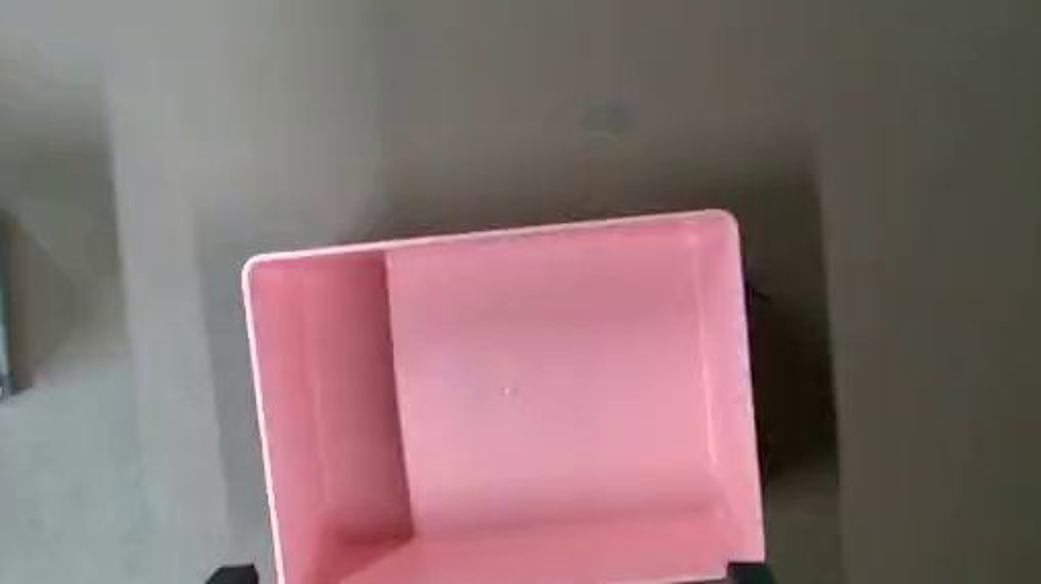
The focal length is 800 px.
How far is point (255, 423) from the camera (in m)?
0.610
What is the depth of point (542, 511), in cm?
60.9
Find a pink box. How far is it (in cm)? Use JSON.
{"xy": [507, 412], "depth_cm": 60.6}
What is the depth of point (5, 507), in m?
0.617
